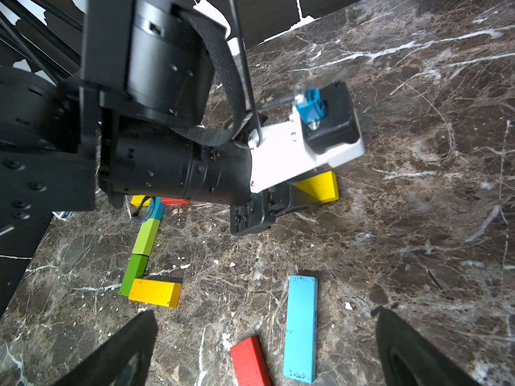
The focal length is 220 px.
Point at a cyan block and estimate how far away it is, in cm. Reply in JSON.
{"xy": [300, 329], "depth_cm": 21.6}
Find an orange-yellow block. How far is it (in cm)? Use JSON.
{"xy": [154, 292], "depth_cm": 31.8}
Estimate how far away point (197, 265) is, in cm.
32.2
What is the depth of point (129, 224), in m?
0.437
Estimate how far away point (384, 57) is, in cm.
31.7
